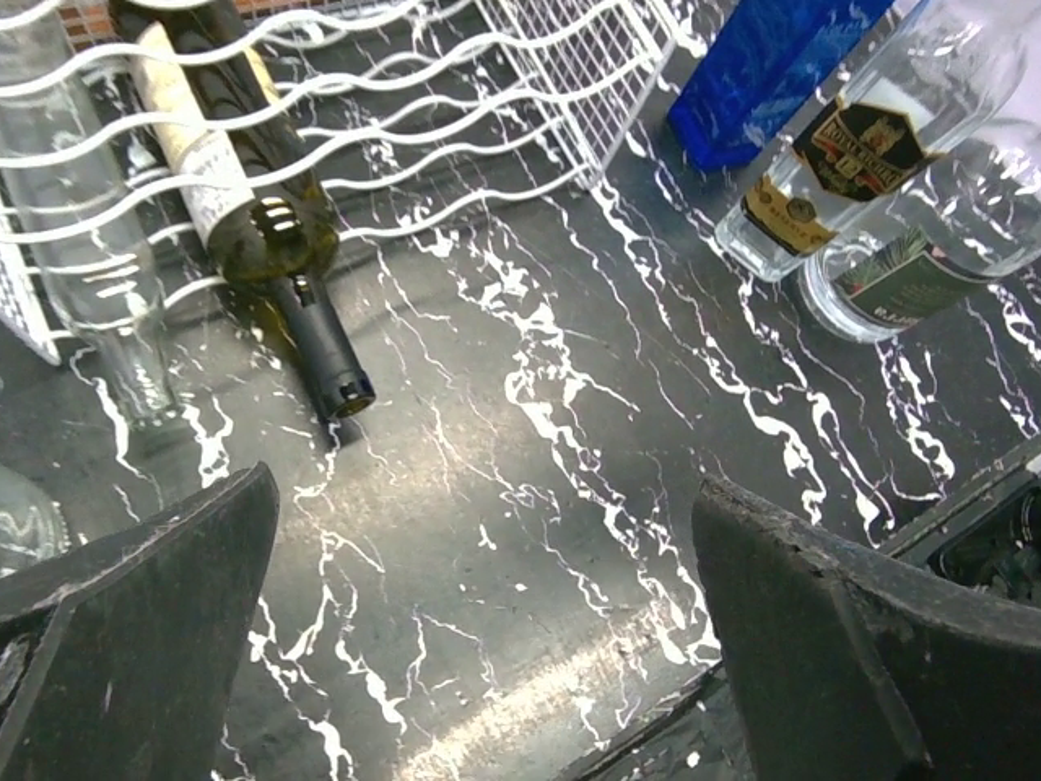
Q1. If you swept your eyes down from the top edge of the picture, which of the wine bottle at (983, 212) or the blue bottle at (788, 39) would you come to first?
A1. The blue bottle

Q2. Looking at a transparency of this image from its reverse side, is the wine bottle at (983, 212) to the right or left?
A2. Left

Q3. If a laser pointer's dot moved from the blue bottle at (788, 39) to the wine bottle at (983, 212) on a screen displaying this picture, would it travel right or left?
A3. Right

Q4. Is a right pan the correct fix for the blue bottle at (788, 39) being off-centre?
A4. Yes

